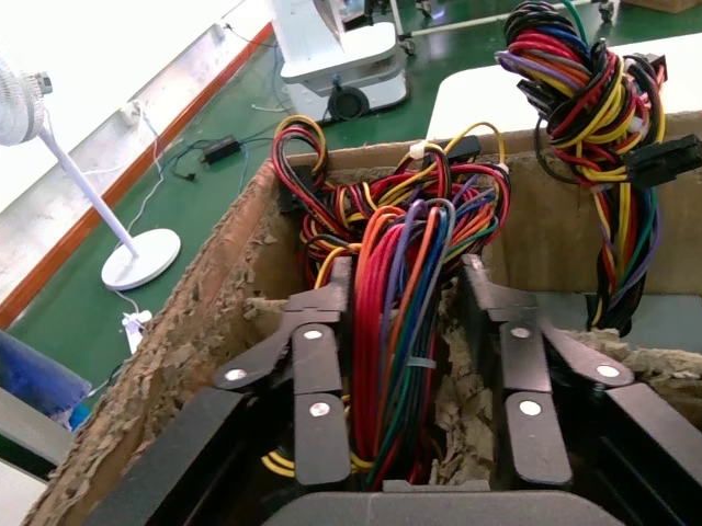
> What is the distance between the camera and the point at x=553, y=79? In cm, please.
15.3 centimeters
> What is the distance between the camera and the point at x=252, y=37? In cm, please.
402.8 centimeters
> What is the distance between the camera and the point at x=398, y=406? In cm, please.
15.0 centimeters
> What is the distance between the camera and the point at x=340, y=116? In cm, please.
248.1 centimeters
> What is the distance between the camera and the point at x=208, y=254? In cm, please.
19.6 centimeters
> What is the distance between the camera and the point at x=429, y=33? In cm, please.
290.7 centimeters
